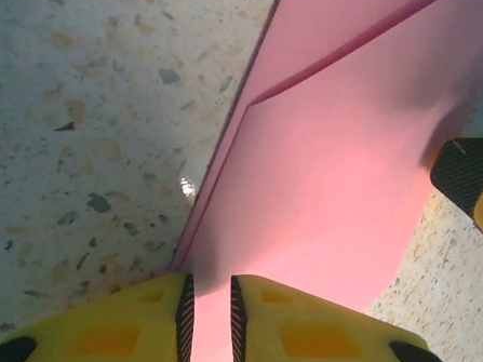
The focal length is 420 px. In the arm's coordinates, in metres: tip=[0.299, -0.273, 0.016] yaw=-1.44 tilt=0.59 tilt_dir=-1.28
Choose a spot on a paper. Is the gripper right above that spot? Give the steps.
Paper: pixel (380, 49)
Spot straight below the gripper: (199, 280)
Error right in the picture ≈ 0.052 m
Error up in the picture ≈ 0.049 m
Picture right, in the arm's axes = (cos(yaw), sin(yaw)) = (cos(-1.44), sin(-1.44)) = (0.130, -0.991)
Picture up, in the arm's axes = (-sin(yaw), cos(yaw)) = (0.991, 0.130)
Move = error right * picture right + error up * picture up = 0.052 * (0.130, -0.991) + 0.049 * (0.991, 0.130) = (0.055, -0.045) m
Target = tip + move = (0.299, -0.273) + (0.055, -0.045) = (0.354, -0.318) m
Distance to move = sqrt(0.055^2 + (-0.045)^2) = 0.071 m
Lined up (within 0.02 m)? 0.071 >= 0.02, so no
